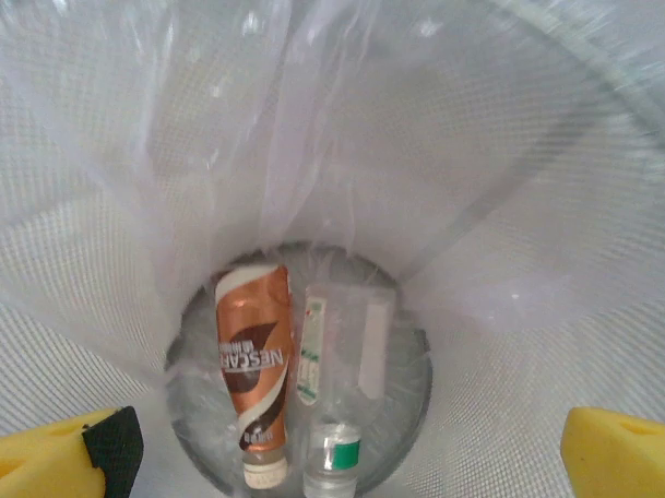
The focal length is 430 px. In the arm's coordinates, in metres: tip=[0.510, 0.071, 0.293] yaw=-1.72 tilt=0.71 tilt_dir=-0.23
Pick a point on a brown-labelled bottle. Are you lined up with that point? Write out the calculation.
Brown-labelled bottle: pixel (253, 382)
Spot straight below the gripper: (327, 394)
Offset right in the image: about -0.053 m
Offset up in the image: about 0.009 m
Image right, in the arm's axes = (cos(yaw), sin(yaw)) = (cos(-1.72), sin(-1.72)) = (-0.149, -0.989)
Image up, in the arm's axes = (-sin(yaw), cos(yaw)) = (0.989, -0.149)
Move = offset right * image right + offset up * image up = -0.053 * (-0.149, -0.989) + 0.009 * (0.989, -0.149) = (0.017, 0.051) m
Target = tip + move = (0.510, 0.071) + (0.017, 0.051) = (0.527, 0.122) m
Length of the move = sqrt(0.017^2 + 0.051^2) = 0.054 m
Lined up (within 0.02 m)? 0.054 >= 0.02, so no
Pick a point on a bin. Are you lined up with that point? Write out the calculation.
Bin: pixel (524, 164)
Spot straight below the gripper: (327, 394)
Offset right in the image: about 0.070 m
Offset up in the image: about 0.088 m
Image right, in the arm's axes = (cos(yaw), sin(yaw)) = (cos(-1.72), sin(-1.72)) = (-0.149, -0.989)
Image up, in the arm's axes = (-sin(yaw), cos(yaw)) = (0.989, -0.149)
Move = offset right * image right + offset up * image up = 0.070 * (-0.149, -0.989) + 0.088 * (0.989, -0.149) = (0.077, -0.082) m
Target = tip + move = (0.510, 0.071) + (0.077, -0.082) = (0.587, -0.011) m
Length of the move = sqrt(0.077^2 + (-0.082)^2) = 0.112 m
Lined up (within 0.02 m)? 0.112 >= 0.02, so no
